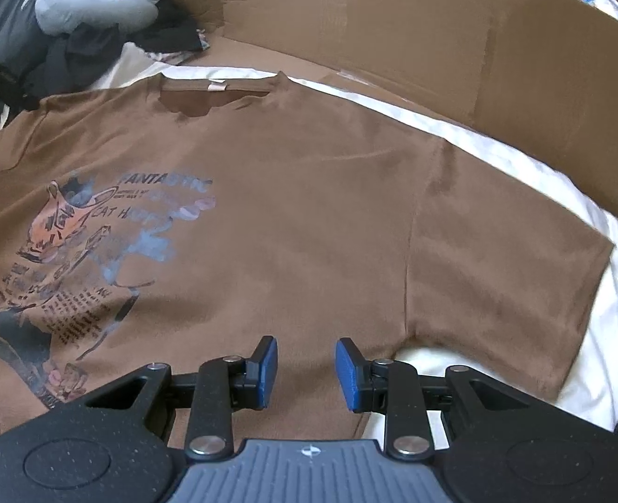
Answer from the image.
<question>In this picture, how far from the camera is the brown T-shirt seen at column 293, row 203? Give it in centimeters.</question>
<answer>The depth is 29.3 cm.</answer>
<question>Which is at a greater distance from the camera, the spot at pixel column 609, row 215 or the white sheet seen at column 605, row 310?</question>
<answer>The spot at pixel column 609, row 215, it's more distant.</answer>
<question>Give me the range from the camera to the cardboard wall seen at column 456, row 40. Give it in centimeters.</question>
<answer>Roughly 31.0 cm.</answer>
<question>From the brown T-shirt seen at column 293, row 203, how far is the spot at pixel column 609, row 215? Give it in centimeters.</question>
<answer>Best guess: 34.4 cm.</answer>
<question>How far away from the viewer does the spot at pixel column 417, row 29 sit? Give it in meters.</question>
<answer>It's 0.337 m away.</answer>
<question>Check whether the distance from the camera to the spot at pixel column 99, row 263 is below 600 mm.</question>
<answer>Yes.</answer>
